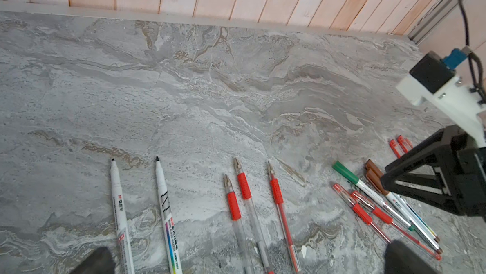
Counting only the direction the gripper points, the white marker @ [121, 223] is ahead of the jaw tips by 5.2 inches.
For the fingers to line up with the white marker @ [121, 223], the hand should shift 4.8 inches to the left.
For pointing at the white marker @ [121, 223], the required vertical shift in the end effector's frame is down.
